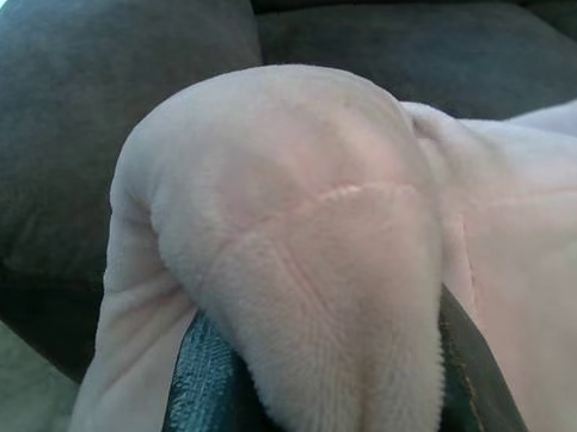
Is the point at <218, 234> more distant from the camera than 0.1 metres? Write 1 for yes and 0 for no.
0
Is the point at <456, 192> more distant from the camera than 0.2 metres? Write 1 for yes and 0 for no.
0
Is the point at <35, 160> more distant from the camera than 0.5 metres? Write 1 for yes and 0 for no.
0
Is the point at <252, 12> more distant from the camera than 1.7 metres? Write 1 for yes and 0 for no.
0
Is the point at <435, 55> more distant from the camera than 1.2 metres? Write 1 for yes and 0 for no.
0
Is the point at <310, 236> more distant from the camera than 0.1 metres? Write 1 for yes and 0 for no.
0
